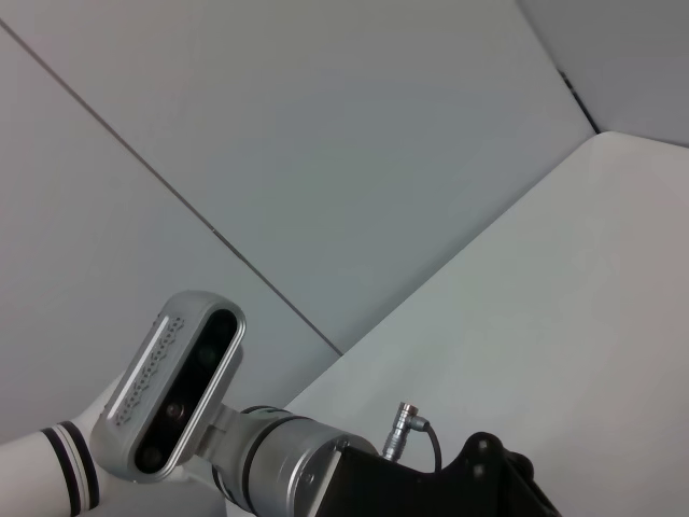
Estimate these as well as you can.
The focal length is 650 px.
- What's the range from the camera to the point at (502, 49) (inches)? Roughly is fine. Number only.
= 28
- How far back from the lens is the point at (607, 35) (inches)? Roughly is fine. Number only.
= 25
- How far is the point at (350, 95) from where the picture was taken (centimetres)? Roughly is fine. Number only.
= 69
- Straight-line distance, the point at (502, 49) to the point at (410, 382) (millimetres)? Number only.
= 374
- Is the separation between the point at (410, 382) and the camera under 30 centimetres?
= Nope.
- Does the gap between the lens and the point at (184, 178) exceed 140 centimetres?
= Nope.
